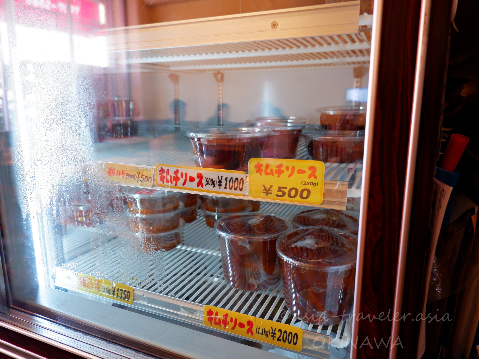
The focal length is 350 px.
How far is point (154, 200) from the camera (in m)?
0.754
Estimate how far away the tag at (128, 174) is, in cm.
56.0
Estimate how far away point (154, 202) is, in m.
0.754
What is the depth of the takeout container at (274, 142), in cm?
65.3
